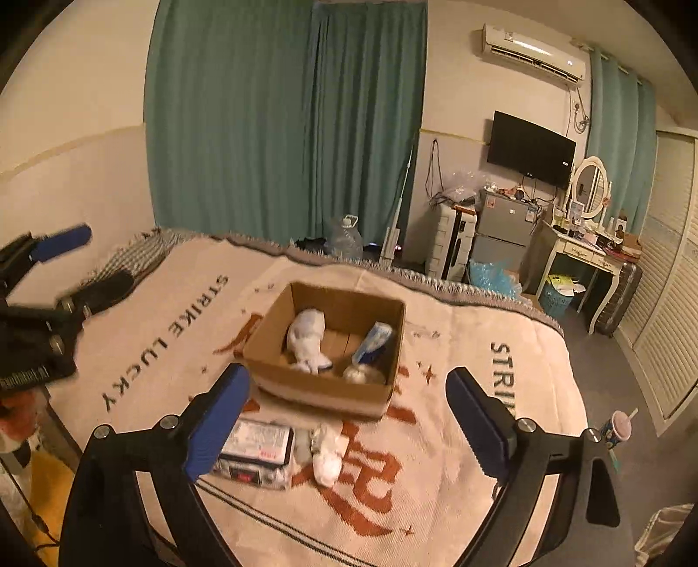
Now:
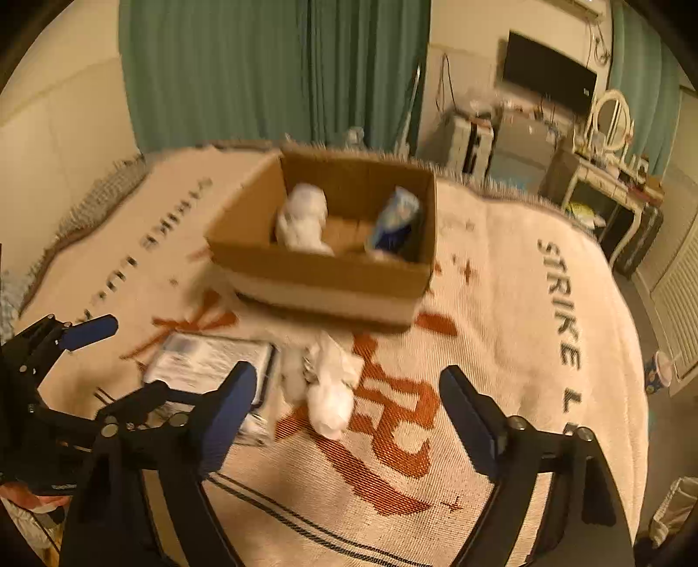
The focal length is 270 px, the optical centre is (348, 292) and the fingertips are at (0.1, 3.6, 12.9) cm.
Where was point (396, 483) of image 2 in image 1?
[369, 515]
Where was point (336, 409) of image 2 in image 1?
[330, 469]
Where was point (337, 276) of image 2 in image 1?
[332, 389]
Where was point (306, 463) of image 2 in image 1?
[310, 501]
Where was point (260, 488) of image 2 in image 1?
[279, 517]
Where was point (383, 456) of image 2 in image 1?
[360, 498]
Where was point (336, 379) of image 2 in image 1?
[331, 450]
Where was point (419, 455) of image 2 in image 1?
[384, 499]
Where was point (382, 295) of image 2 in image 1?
[362, 400]
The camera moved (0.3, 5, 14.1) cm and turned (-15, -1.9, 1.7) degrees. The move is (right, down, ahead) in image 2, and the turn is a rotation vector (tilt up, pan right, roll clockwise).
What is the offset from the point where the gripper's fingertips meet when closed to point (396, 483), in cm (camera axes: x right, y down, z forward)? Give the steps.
Match in image 1: (369, 515)
Lens distortion: too large to triangulate
Estimated depth ≈ 18.3 cm
Right of the camera ≈ 4.1 cm
Down from the camera ≈ 16.0 cm
Offset = (right, down, depth) − fingertips = (4.1, 16.0, 18.3) − (0.1, 3.6, 12.9) = (4.0, 12.4, 5.4) cm
Would closing now pinch that exact spot? no
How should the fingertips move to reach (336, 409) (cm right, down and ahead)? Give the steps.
Match in image 1: (330, 469)
Lens distortion: too large to triangulate
Estimated depth ≈ 20.1 cm
Right of the camera ≈ -1.0 cm
Down from the camera ≈ 9.3 cm
Offset = (right, down, depth) − fingertips = (-1.0, 9.3, 20.1) − (0.1, 3.6, 12.9) = (-1.1, 5.7, 7.2) cm
Would closing now pinch that exact spot? no
